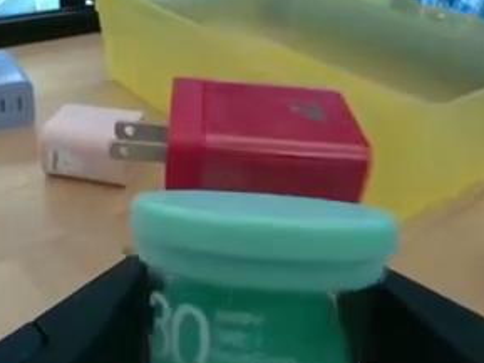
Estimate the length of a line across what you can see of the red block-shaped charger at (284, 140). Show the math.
Real size ≈ 5.5 cm
Edge pixels: (168, 132), (369, 147)
Size in the image = √((369 − 168)² + (147 − 132)²) = 202 px
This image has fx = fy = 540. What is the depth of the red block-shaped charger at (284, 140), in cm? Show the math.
Depth = focal length × real size ÷ size in the image = 540 × 5.5 ÷ 202 = 14.7 cm
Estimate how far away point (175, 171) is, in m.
0.149
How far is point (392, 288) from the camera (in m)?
0.088
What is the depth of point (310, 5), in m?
0.466
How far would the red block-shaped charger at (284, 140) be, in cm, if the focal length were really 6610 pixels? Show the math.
Depth = focal length × real size ÷ size in the image = 6610 × 5.5 ÷ 202 = 180.0 cm
